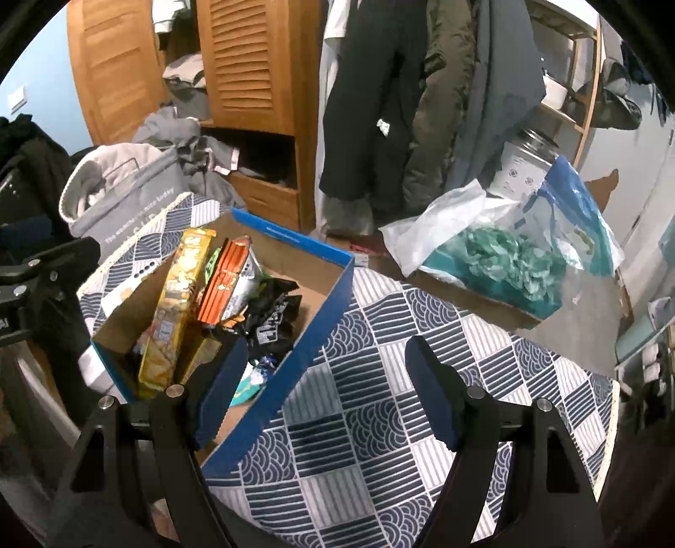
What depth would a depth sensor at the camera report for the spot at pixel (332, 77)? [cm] 49.4 cm.
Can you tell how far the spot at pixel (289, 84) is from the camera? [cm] 55.0 cm.
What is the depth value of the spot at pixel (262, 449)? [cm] 25.3 cm.
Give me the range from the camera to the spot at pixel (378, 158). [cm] 54.3 cm.
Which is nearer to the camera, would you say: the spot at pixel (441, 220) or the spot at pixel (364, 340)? The spot at pixel (364, 340).
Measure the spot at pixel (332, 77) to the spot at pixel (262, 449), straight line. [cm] 72.7 cm.
